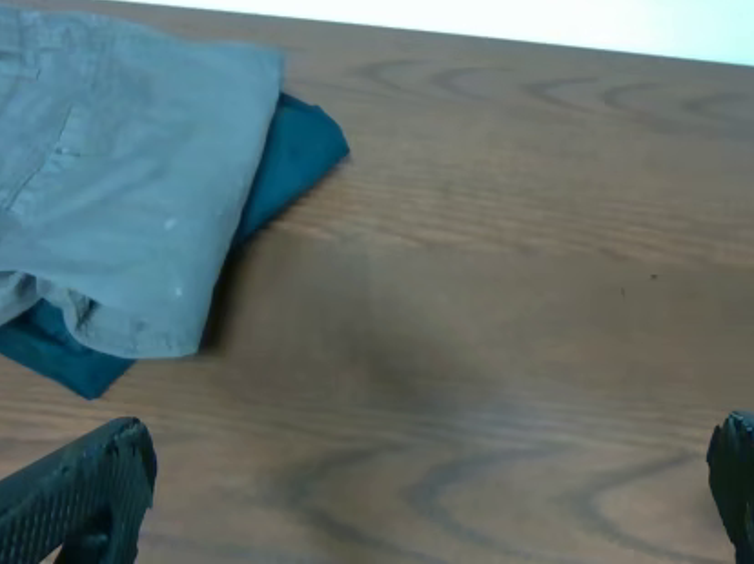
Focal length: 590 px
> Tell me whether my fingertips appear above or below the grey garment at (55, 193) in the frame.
below
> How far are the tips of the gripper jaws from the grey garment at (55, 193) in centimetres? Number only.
41.7
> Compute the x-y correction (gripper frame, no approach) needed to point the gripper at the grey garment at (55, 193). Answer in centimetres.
left 26.6, down 8.1
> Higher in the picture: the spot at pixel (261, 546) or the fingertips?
the fingertips
